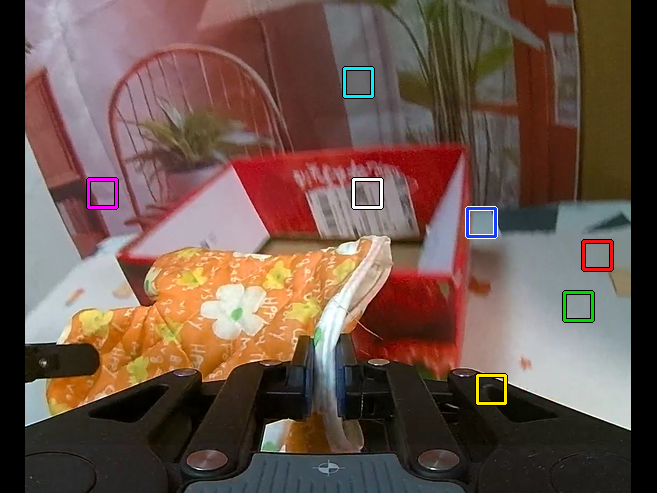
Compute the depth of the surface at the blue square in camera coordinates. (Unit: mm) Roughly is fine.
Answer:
approximately 501 millimeters
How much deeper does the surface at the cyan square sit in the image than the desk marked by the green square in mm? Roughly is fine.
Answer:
approximately 259 millimeters
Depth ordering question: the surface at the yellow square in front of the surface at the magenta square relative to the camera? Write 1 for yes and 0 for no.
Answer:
1
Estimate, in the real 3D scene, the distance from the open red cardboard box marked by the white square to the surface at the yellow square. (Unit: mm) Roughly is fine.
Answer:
approximately 389 millimeters
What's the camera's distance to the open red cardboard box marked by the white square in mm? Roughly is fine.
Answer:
approximately 459 millimeters
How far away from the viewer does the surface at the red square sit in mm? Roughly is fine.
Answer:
approximately 383 millimeters
